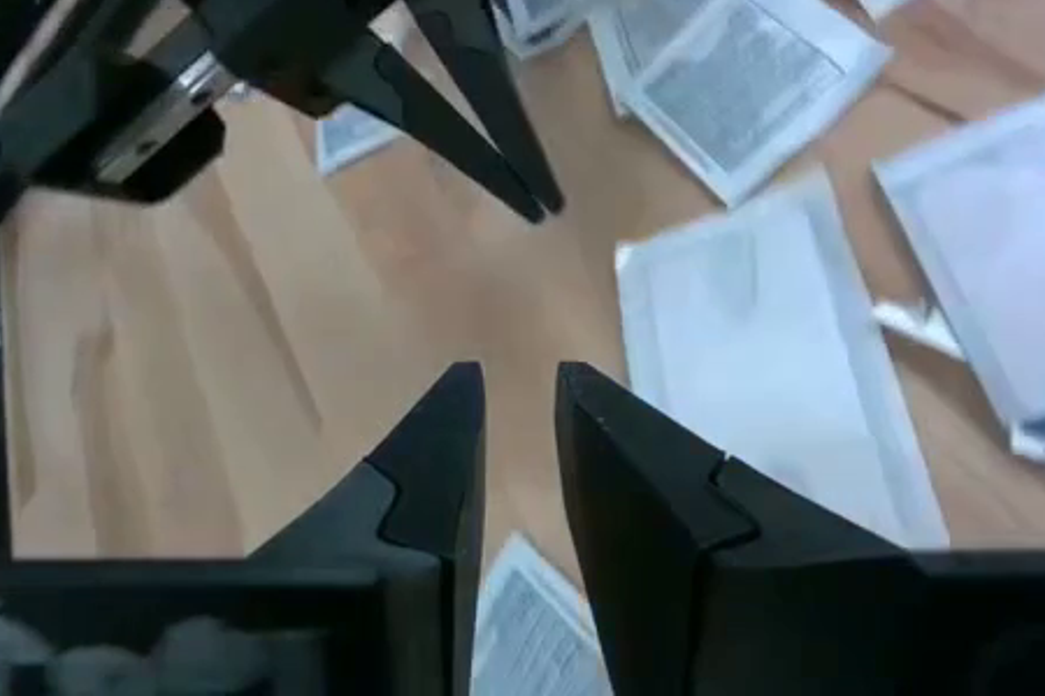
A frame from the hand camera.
width of the thin white packet seen at (762,70) in scene (meters):
0.049
the thin white packet seen at (762,70) depth value (meters):
0.186
